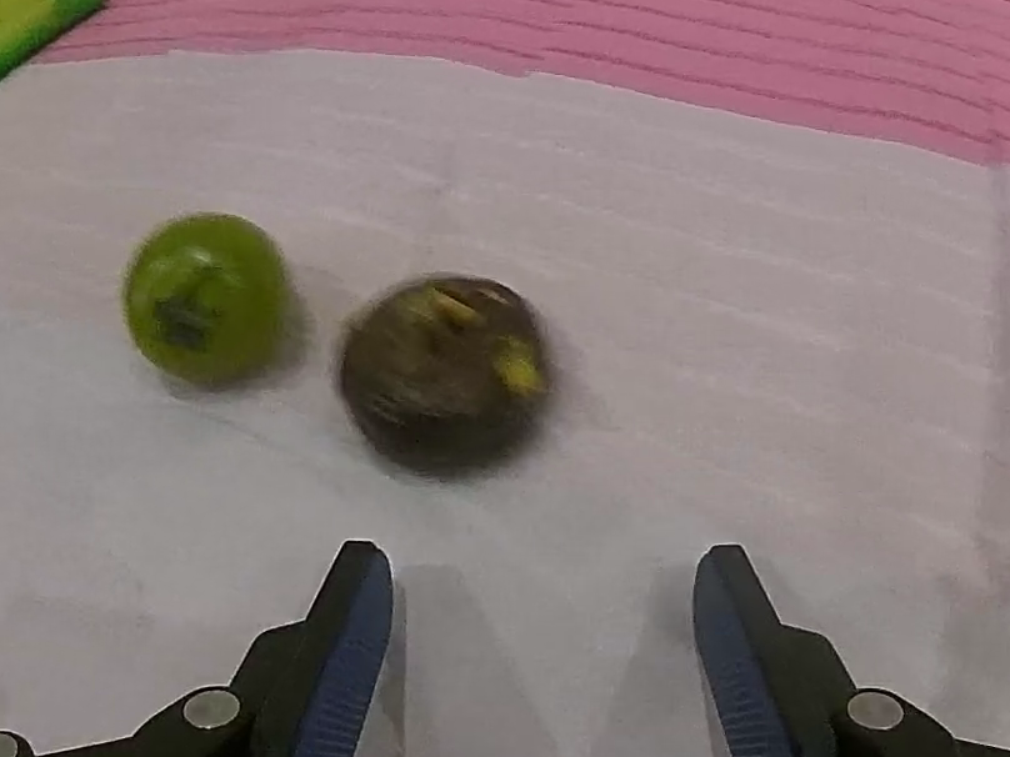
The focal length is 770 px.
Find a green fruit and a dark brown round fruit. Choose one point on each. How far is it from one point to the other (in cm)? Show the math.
Green fruit: pixel (208, 300), depth ≈ 14.4 cm
Dark brown round fruit: pixel (445, 375), depth ≈ 13.4 cm
Gap across the image ≈ 5.2 cm
Depth gap = 14.4 − 13.4 = 1.0 cm
Straight-line distance = √(gap across the image² + depth gap²) = √(5.2² + 1.0²) = 5.3 cm
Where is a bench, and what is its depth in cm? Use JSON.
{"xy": [786, 291], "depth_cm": 16.7}
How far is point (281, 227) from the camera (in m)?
0.195
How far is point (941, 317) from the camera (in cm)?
15.8
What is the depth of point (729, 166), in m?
0.195
